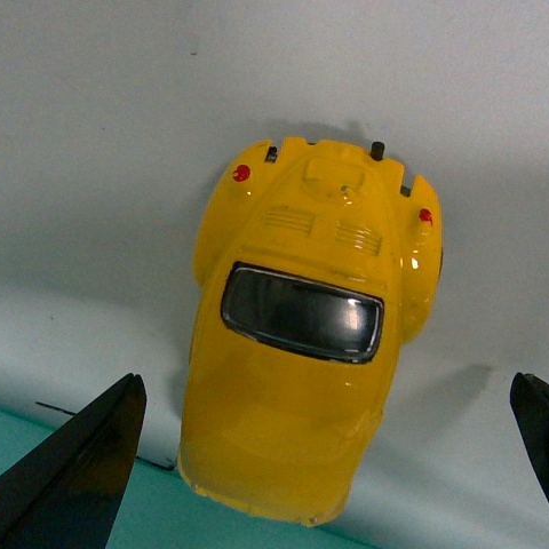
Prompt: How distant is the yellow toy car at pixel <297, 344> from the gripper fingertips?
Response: It measures 30 mm.

